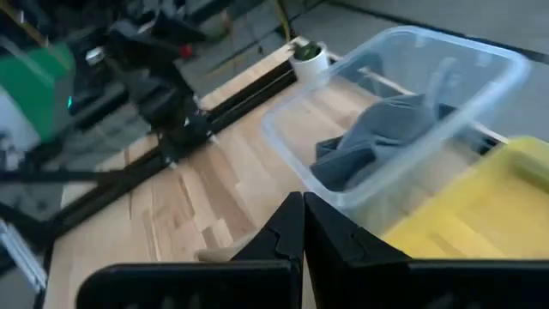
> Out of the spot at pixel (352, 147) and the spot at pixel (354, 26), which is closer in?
The spot at pixel (352, 147).
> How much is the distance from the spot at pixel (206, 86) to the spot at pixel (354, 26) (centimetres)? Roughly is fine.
Around 150 cm.
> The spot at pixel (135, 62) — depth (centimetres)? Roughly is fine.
Around 35 cm.
